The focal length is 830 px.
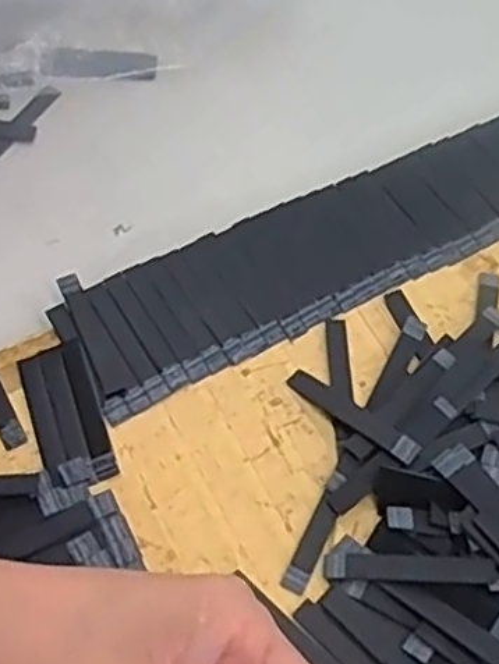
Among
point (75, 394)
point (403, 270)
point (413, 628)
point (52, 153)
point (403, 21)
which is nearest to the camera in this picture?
point (413, 628)

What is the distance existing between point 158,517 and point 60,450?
0.046 m

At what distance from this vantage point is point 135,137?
42.0 cm

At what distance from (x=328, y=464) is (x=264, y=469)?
2.5 centimetres

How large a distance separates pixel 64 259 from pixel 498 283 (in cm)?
19.7

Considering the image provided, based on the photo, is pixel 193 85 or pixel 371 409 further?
pixel 193 85

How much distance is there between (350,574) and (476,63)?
0.988 ft

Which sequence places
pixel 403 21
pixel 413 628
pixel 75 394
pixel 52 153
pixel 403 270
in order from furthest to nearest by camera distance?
1. pixel 403 21
2. pixel 52 153
3. pixel 403 270
4. pixel 75 394
5. pixel 413 628

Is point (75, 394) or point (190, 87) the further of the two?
point (190, 87)

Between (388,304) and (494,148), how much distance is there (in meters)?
0.106

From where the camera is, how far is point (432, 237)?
1.238 feet

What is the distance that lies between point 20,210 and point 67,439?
126 mm

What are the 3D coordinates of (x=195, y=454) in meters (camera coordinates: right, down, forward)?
(-0.021, 0.048, 0.328)

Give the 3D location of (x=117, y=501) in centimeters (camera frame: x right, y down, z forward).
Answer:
(-5.0, 6.4, 31.4)

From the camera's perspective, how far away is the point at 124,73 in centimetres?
43.8

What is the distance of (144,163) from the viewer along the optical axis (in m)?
0.413

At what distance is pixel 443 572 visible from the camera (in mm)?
297

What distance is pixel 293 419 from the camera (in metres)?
0.336

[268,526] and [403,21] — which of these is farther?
[403,21]

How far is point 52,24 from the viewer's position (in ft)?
1.432

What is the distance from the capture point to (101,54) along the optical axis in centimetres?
44.3

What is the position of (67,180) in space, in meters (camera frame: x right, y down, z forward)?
(-0.088, -0.074, 0.404)

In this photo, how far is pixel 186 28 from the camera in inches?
17.67
